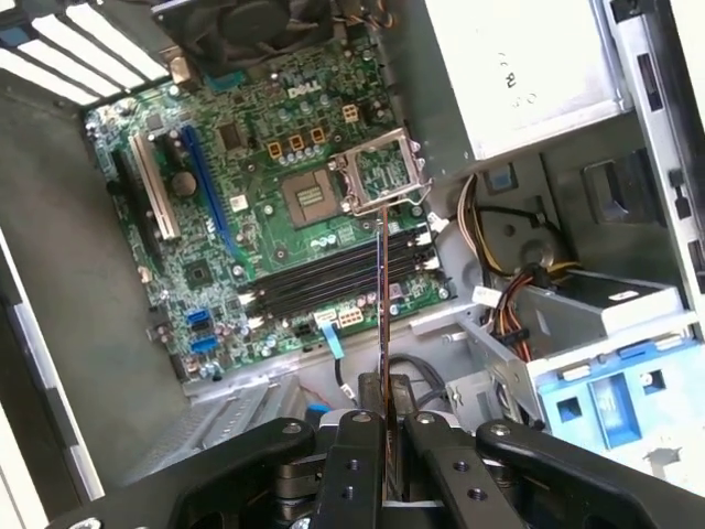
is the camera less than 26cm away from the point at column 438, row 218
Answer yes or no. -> No.
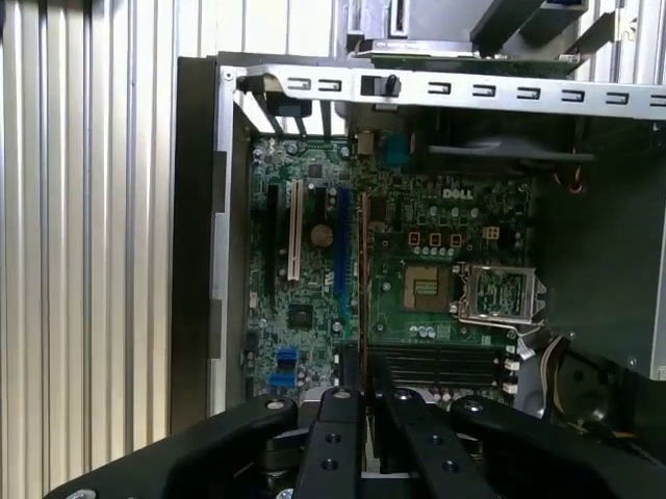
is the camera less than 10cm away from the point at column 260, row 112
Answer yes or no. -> No.
